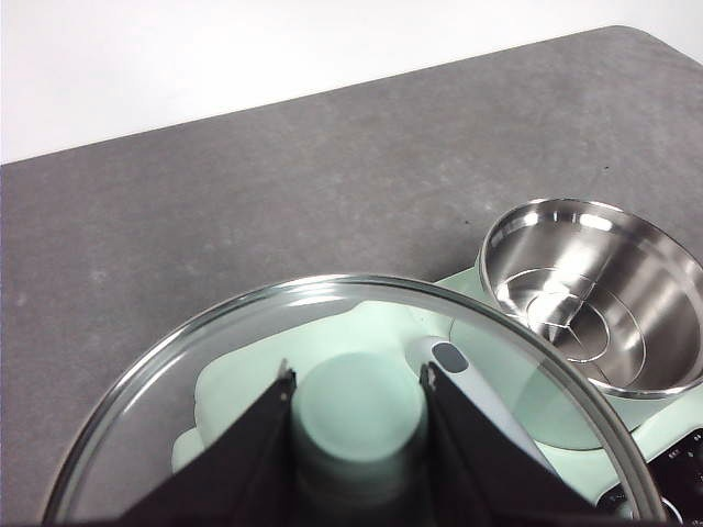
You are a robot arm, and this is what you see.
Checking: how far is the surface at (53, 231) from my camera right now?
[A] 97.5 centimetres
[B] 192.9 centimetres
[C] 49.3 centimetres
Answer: [C]
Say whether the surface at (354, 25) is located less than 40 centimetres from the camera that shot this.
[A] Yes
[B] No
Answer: [B]
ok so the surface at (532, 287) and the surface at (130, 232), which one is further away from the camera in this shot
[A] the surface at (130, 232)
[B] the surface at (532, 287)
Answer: [A]
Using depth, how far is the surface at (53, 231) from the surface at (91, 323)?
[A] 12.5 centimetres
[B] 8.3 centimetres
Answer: [A]
